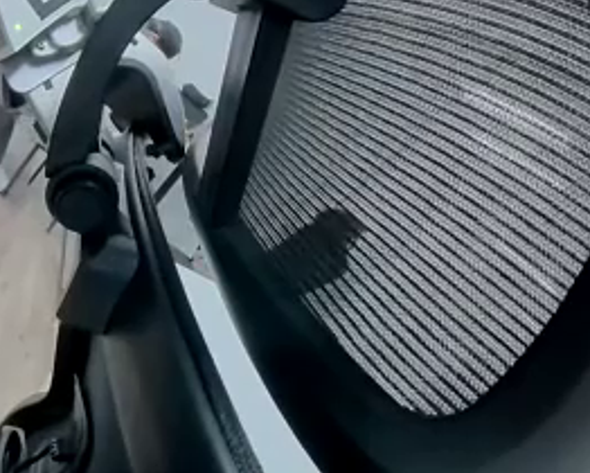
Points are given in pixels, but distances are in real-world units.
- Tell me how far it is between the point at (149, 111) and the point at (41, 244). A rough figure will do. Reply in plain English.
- The straight-line distance between the point at (149, 111) and the point at (41, 244) is 1.4 m.
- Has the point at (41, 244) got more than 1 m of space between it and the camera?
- yes
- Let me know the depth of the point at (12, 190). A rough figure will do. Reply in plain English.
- The distance from the camera to the point at (12, 190) is 1.4 m.
